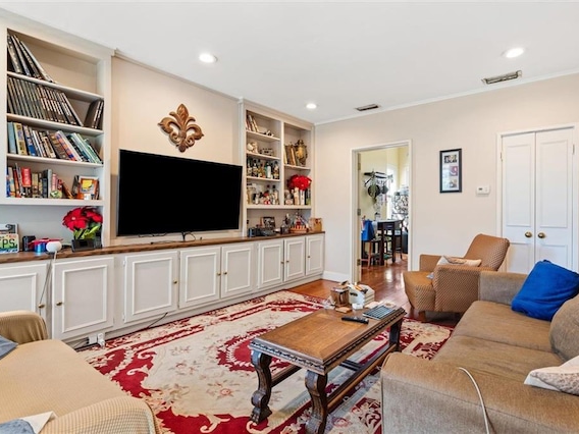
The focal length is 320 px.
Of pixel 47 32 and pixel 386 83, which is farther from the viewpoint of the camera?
pixel 386 83

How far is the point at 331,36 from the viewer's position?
2.69m

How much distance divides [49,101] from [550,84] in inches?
194

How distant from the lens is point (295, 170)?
5466mm

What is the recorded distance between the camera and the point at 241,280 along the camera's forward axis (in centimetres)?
398

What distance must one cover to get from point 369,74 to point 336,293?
2432 mm

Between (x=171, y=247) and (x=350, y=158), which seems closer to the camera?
(x=171, y=247)

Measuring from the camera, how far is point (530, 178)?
3484mm

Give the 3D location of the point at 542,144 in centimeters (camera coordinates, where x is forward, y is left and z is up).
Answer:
(342, -282, 81)

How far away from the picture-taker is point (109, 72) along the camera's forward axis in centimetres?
308

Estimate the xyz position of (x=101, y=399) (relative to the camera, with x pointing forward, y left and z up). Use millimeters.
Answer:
(1285, 734, -717)

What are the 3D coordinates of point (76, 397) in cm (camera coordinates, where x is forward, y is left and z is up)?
(129, 83, -71)

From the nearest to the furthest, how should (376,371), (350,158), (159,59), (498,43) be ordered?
1. (376,371)
2. (498,43)
3. (159,59)
4. (350,158)

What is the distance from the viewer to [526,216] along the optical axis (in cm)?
351

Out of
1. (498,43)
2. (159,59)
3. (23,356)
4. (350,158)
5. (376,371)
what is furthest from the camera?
(350,158)

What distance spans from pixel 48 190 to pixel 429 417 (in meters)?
3.18

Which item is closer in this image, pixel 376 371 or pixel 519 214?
pixel 376 371

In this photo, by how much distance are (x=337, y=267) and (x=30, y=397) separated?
14.2ft

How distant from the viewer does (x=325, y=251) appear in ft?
17.5

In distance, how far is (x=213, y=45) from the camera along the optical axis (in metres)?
2.92

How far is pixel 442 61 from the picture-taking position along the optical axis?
122 inches

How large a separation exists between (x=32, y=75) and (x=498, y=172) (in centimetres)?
472

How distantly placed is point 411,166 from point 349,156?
41.5 inches
